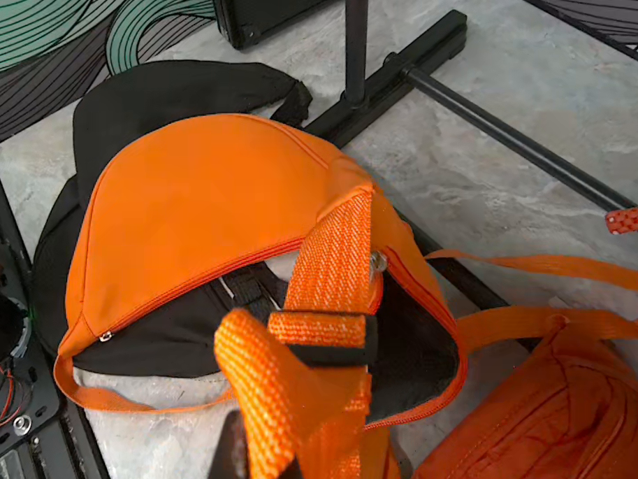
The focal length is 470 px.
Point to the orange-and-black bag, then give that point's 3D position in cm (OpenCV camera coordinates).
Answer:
(200, 205), at (-11.6, -3.2, 44.7)

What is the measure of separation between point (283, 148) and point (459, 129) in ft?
0.715

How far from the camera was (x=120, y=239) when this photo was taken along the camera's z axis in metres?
0.427

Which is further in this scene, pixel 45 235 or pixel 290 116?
pixel 290 116

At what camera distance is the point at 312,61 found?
0.626m

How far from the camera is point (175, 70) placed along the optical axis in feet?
1.980

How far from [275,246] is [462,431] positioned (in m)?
0.197

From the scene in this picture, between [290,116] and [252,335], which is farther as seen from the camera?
[290,116]

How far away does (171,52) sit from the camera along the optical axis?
0.661 m

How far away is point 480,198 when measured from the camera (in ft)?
1.730

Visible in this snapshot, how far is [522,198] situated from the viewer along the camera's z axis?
1.727ft

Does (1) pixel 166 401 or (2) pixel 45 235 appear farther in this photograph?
(2) pixel 45 235

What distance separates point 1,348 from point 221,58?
1.448 feet

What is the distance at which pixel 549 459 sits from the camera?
365 millimetres

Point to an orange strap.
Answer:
(270, 380)

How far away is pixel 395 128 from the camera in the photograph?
57.0 centimetres

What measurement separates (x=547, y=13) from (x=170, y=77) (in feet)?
1.689

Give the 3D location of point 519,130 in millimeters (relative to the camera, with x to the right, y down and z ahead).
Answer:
(223, -120, 569)

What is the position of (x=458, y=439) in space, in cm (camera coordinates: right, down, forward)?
(9.7, 13.2, 38.9)
